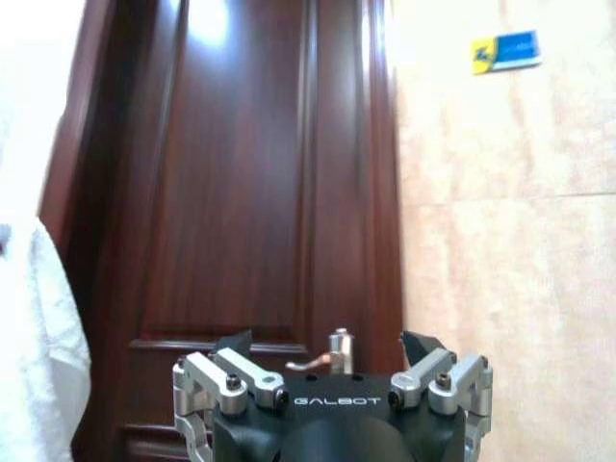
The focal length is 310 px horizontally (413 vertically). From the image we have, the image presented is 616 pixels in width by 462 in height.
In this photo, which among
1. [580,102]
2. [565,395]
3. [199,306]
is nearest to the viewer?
[565,395]

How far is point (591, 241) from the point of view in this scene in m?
0.486

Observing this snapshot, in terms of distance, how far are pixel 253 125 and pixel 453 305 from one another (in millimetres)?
564

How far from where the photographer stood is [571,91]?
1.798ft

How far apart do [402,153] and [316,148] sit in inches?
8.83

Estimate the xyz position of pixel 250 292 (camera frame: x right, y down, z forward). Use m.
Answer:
(-0.137, 0.097, 0.705)

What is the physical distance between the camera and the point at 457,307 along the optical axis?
1.668 ft

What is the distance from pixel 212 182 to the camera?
0.795 m

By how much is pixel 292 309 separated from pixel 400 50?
46.5cm

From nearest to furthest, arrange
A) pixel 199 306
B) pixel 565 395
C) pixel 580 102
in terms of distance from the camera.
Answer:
pixel 565 395 < pixel 580 102 < pixel 199 306

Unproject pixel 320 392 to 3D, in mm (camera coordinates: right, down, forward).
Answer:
(4, 49, 131)

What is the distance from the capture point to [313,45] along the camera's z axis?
2.653 feet

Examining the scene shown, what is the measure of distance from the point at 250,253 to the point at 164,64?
1.743 feet

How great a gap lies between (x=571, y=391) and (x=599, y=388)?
0.112 ft

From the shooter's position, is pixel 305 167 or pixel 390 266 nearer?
pixel 390 266

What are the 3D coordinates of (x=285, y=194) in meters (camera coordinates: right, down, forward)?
(-0.062, -0.070, 0.741)

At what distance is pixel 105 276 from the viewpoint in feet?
2.560

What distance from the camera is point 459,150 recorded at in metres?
0.570

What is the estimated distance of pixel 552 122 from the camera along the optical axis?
0.543 meters

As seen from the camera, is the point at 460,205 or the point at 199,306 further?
the point at 199,306

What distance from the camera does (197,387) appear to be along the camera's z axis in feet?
0.496

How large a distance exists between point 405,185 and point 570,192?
259mm

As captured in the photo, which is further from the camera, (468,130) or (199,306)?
(199,306)
